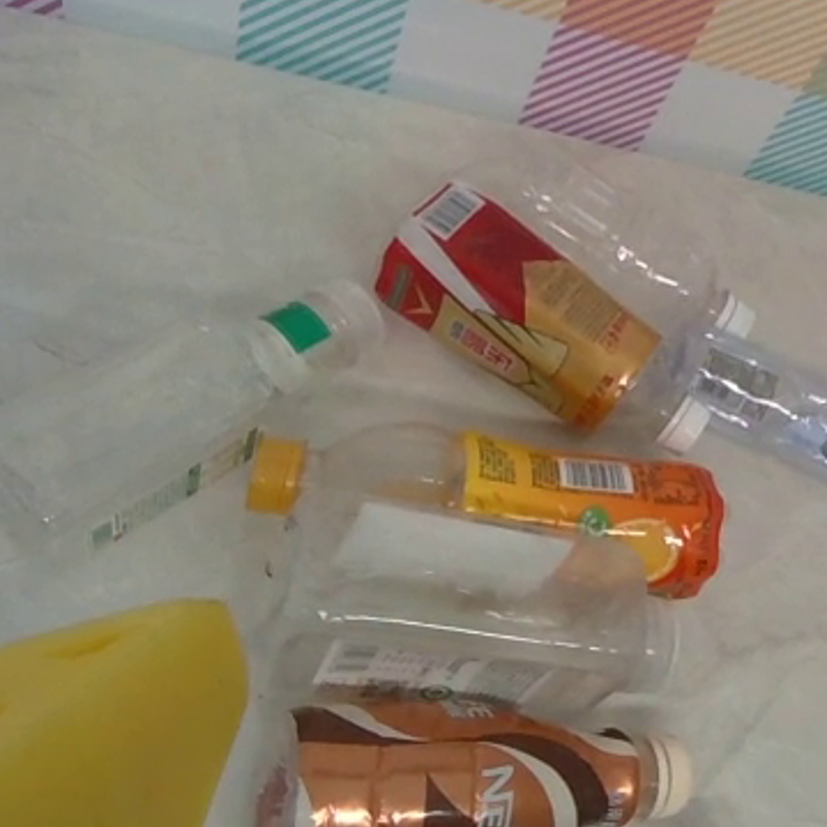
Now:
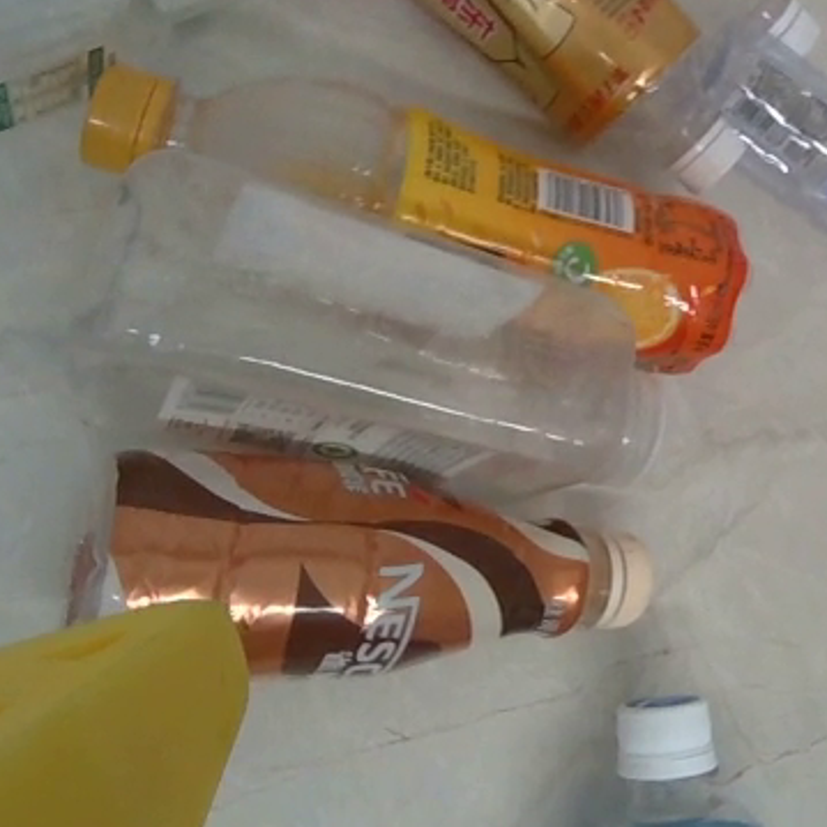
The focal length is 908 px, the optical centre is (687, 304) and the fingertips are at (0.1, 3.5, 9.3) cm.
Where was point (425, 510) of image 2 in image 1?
[509, 725]
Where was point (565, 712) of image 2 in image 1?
out of view
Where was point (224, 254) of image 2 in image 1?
[358, 552]
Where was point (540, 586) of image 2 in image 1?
[603, 781]
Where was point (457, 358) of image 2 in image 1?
[519, 604]
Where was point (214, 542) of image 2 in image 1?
[366, 764]
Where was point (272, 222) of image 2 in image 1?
[384, 526]
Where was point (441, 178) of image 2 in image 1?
[491, 477]
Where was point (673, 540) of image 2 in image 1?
[708, 739]
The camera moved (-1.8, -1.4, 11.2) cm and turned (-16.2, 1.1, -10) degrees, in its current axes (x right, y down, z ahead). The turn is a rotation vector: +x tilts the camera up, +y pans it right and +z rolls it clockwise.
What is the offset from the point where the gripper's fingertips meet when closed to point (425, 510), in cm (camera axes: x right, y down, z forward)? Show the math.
Match in image 1: (509, 725)
Lens distortion: small
Without the rotation = (509, 725) rotated by (16.2, -1.1, 10) degrees = (462, 410)
Shift in y = 410 - 510 = -100 px
Pixels from centre = 410 - 304 = 106 px
Depth = (focal length * move down - pixels from centre * move ahead) / shift = (908 * (-1.4) - 106 * 11.2) / (-100) = (-1271.2 - 1187.2) / (-100) = -2458.4 / (-100) = 24.6 cm
Right of the camera = (x - centre x) * depth / focal length = (425 - 687) * 24.6 / 908 = -7.1 cm
Down from the camera = (y - centre y) * depth / focal length = (510 - 304) * 24.6 / 908 = 5.6 cm
From the fingertips = (right, down, depth) - fingertips = (-7.1, 5.6, 24.6) - (0.1, 3.5, 9.3) = (-7.2, 2.1, 15.3) cm
Is that point where the fingertips would close? no
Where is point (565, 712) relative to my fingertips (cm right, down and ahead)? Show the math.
Match in image 1: out of view, so can't triangulate
Estimated depth ~ 30.8 cm
Right of the camera ~ -4.2 cm
Down from the camera ~ 14.0 cm
From the fingertips = (right, down, depth) - fingertips = (-4.2, 14.0, 30.8) - (0.1, 3.5, 9.3) = (-4.3, 10.5, 21.5) cm
Is that point where the fingertips would close? no
